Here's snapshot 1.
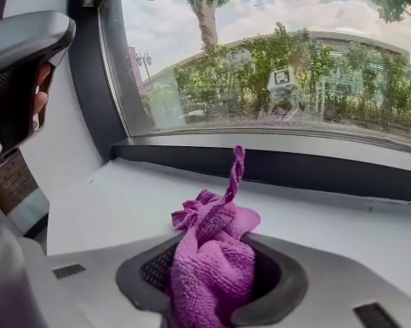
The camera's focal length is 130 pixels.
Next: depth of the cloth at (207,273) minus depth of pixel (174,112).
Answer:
-10.0 in.
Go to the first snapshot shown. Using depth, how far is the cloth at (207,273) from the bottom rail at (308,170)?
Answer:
5.7 in.
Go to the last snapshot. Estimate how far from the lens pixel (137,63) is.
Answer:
11.5 in.
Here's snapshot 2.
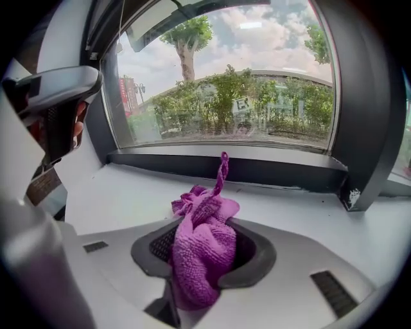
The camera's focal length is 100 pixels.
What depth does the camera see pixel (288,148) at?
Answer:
6.3 in.
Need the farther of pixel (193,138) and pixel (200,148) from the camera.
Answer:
Pixel (193,138).
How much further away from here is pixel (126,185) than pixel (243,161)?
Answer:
2.9 in.
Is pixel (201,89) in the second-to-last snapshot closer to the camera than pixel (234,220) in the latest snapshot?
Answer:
No.
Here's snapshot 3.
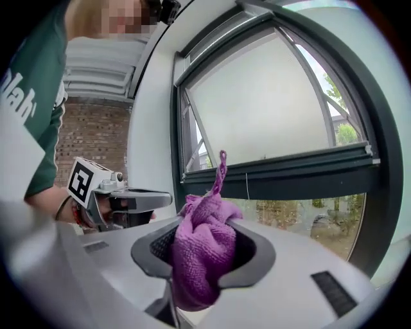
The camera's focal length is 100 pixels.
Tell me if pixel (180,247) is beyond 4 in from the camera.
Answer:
No.
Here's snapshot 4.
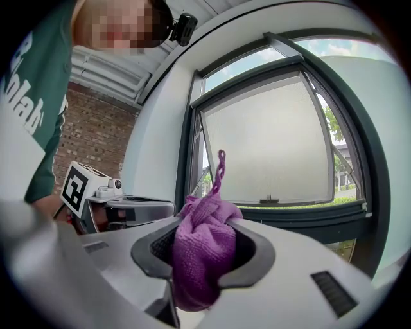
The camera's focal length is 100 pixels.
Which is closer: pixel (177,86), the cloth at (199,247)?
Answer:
The cloth at (199,247).
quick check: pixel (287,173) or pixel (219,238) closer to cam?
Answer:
Pixel (219,238).
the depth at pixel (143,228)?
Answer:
2.5 in.
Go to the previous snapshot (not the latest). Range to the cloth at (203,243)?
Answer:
2.4 in.
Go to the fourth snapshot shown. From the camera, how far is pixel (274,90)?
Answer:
16.4 in.
